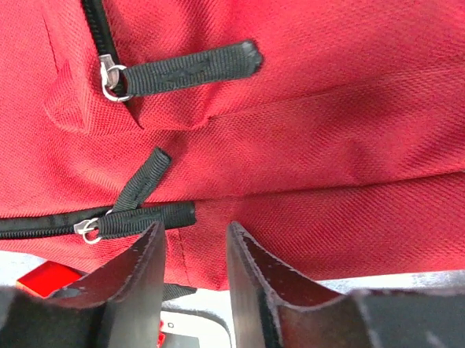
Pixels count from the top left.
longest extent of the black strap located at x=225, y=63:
1.8 inches
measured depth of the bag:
4.4 inches
